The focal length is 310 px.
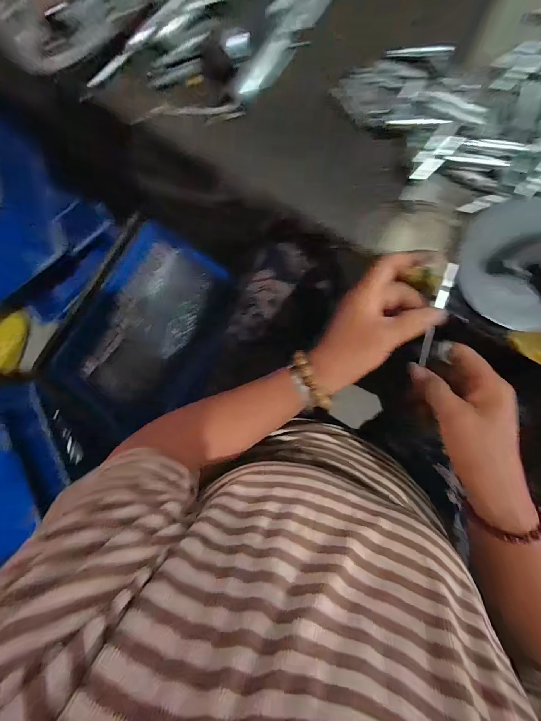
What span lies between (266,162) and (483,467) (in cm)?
52.3

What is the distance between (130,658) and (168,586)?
0.036m

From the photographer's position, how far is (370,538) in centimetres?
25.3

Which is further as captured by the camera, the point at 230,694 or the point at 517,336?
the point at 517,336

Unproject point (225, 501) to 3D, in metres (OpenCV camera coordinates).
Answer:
(-0.037, 0.115, 0.252)

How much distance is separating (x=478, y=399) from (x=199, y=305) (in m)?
0.497

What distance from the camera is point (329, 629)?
18.4cm

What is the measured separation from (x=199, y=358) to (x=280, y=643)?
1.783ft

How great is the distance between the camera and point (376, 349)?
280 millimetres

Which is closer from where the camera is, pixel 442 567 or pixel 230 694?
pixel 230 694

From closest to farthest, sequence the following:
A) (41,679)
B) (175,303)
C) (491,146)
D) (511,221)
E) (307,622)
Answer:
(41,679)
(307,622)
(491,146)
(511,221)
(175,303)

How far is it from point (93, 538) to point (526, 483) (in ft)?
1.097

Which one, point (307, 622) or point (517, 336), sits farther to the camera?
point (517, 336)

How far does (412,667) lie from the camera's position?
0.601 feet

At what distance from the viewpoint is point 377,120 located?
31.0cm

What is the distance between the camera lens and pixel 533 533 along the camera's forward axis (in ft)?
0.831

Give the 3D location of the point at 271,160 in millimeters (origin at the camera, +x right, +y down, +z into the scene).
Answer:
(2, -330, 512)

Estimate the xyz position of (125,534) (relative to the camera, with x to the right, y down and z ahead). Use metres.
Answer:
(-0.093, 0.112, 0.198)

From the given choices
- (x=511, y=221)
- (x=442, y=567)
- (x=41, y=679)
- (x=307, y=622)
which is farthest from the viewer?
(x=511, y=221)

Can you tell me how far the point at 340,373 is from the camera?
0.940ft

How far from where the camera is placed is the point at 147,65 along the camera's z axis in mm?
327

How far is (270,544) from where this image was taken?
22.3cm

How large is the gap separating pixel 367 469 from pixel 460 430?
0.154 metres
